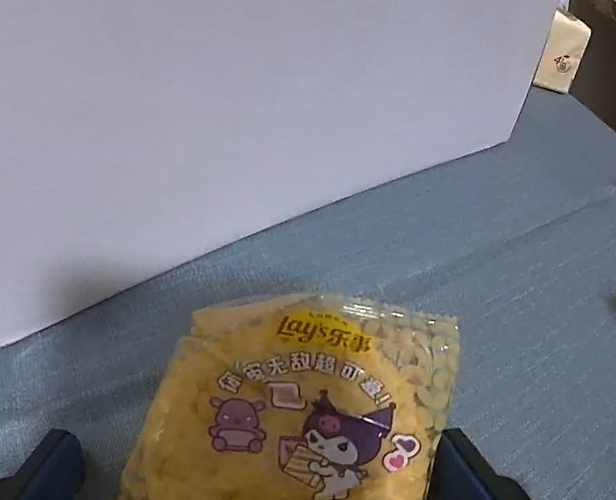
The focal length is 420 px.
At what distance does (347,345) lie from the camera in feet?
0.373

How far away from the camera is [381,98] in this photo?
0.479 ft

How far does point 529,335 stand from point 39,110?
0.568ft

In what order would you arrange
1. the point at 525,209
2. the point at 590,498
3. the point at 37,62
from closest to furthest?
the point at 37,62 → the point at 590,498 → the point at 525,209

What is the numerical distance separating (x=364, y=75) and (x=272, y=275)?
0.254 feet

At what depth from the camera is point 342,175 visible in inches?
6.50

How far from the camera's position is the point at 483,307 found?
5.91 inches

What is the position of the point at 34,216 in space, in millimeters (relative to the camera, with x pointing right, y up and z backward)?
(-72, 11, -95)

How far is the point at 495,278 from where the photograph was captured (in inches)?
6.34

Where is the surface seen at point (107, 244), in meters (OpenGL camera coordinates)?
(-0.061, 0.003, -0.118)

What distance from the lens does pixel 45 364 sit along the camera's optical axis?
115 millimetres

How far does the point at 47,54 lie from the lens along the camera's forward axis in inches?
2.78

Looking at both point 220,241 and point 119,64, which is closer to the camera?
point 119,64

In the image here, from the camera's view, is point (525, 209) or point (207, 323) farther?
point (525, 209)

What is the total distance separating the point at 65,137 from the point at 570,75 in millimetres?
397

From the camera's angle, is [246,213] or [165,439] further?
[246,213]

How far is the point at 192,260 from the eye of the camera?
149 millimetres

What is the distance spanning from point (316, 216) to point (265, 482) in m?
0.109

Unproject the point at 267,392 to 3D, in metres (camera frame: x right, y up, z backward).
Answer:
(-0.010, -0.035, -0.100)

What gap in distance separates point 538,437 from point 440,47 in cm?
14.4

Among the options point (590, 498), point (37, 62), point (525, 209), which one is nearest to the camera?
point (37, 62)

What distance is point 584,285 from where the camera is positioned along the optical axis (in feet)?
0.547

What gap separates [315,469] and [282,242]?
9.0 cm
